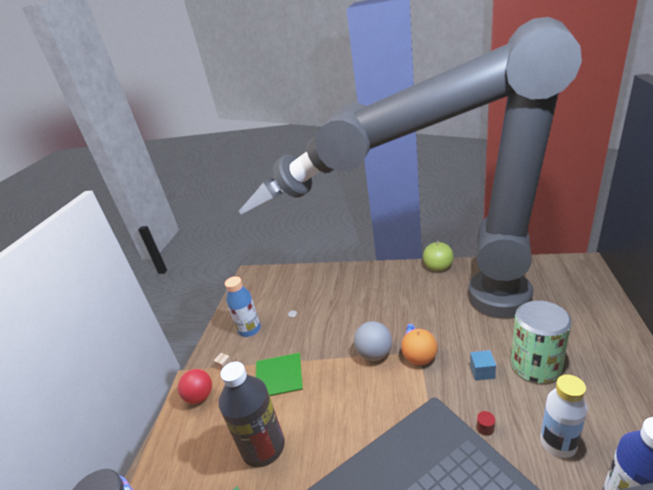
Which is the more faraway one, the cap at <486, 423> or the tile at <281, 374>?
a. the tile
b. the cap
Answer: a
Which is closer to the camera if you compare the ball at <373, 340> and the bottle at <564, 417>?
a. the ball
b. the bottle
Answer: b
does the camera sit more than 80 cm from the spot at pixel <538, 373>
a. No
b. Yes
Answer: a
